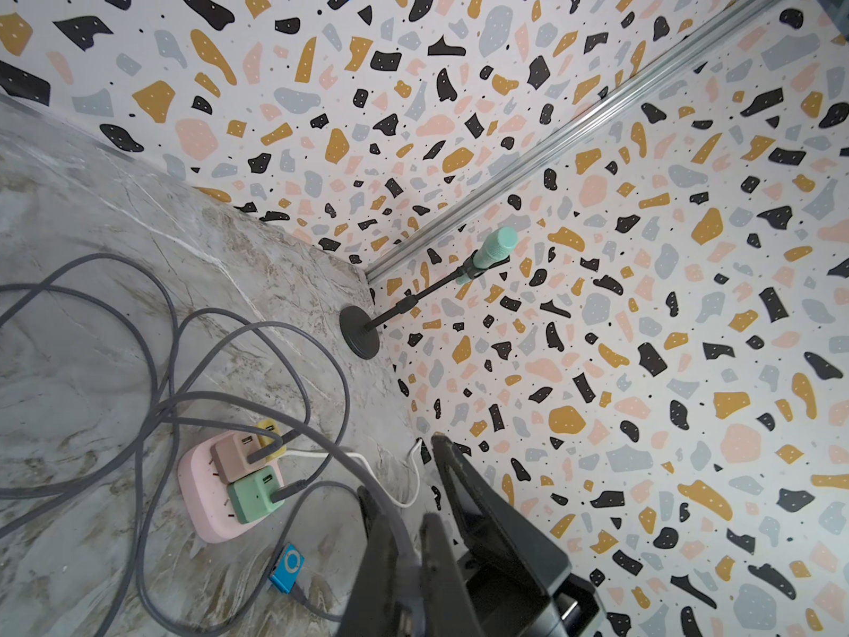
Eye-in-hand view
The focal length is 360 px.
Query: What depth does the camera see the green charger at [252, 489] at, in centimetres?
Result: 35.0 cm.
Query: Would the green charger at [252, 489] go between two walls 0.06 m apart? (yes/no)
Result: Yes.
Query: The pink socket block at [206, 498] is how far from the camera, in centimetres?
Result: 34.8 cm.
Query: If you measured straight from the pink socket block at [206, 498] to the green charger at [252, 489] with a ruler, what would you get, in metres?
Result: 0.045 m.
